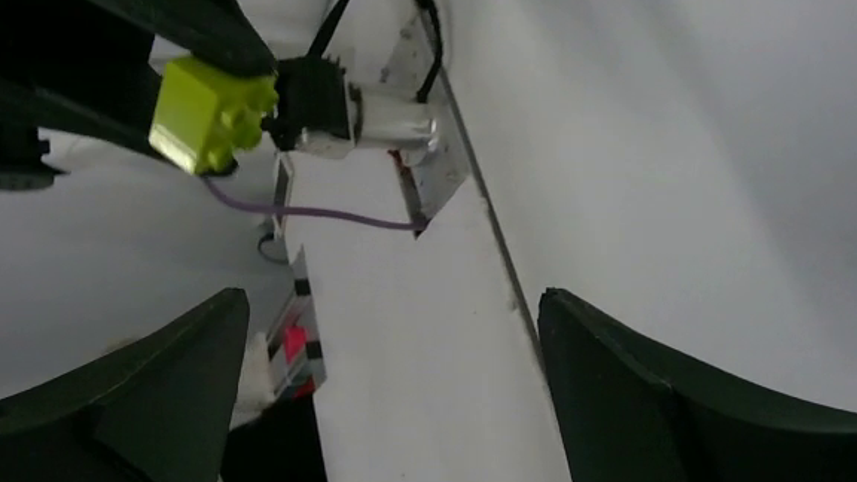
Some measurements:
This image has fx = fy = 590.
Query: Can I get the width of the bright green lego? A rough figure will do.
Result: 32 mm.
